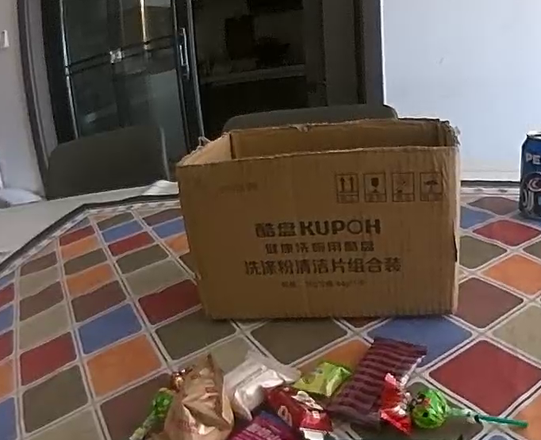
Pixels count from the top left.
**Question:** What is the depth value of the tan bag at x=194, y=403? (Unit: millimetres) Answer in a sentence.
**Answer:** Measured from the camera, the tan bag at x=194, y=403 is 281 mm away.

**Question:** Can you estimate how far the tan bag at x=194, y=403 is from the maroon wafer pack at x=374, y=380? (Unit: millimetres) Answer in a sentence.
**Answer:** The segment joining the maroon wafer pack at x=374, y=380 and the tan bag at x=194, y=403 has a length of 129 mm.

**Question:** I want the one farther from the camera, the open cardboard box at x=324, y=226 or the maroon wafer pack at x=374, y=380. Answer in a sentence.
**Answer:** Measured from the camera, the farther of the open cardboard box at x=324, y=226 and the maroon wafer pack at x=374, y=380 is the open cardboard box.

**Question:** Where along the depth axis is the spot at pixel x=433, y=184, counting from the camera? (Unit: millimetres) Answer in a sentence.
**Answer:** Measured from the camera, the spot at pixel x=433, y=184 is 350 mm away.

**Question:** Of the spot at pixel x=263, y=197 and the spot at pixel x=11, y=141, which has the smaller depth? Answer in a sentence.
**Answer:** Out of the spot at pixel x=263, y=197 and the spot at pixel x=11, y=141, closest to the camera is the spot at pixel x=263, y=197.

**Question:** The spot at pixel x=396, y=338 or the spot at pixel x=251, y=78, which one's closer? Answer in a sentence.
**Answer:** Of the spot at pixel x=396, y=338 and the spot at pixel x=251, y=78, the one nearer the lens is the spot at pixel x=396, y=338.

